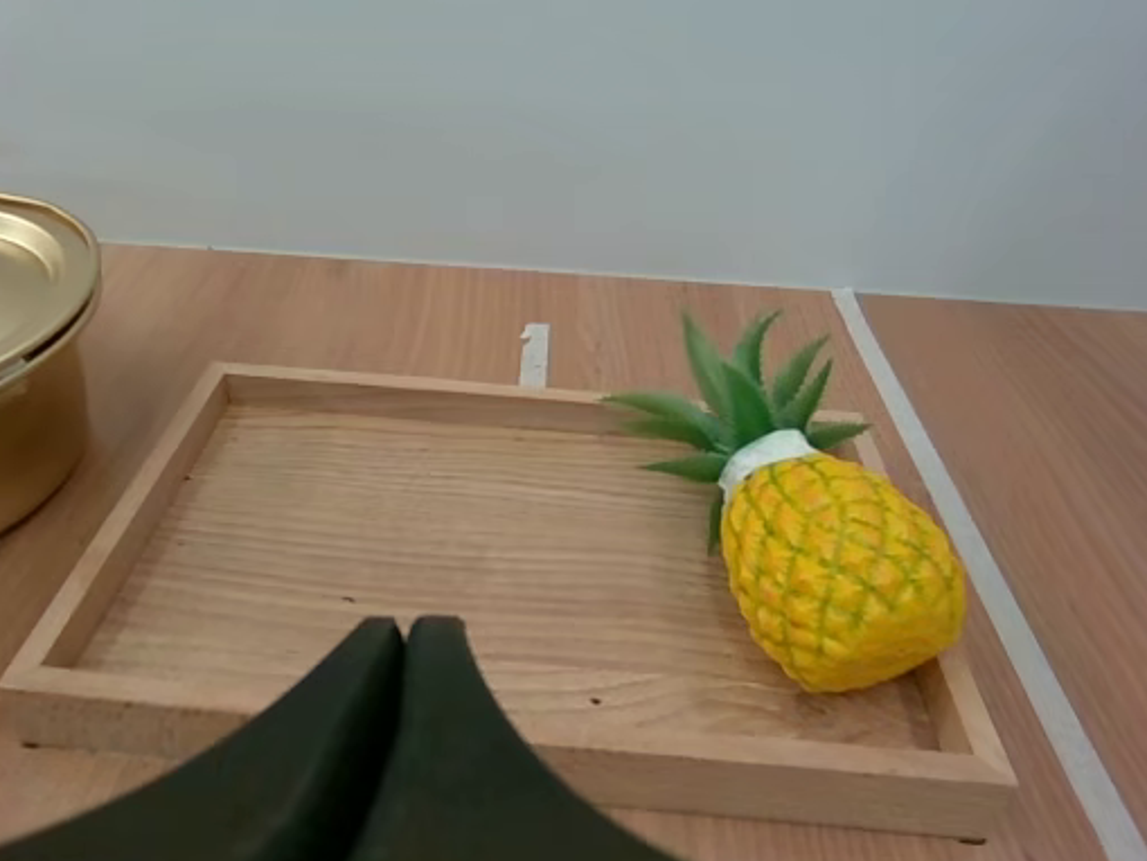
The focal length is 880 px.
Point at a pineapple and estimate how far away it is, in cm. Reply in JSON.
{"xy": [846, 575], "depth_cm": 22.2}
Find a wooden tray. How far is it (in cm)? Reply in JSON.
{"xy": [305, 503], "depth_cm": 31.0}
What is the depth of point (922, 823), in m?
0.225
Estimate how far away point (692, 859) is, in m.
0.220
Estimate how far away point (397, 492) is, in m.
0.317
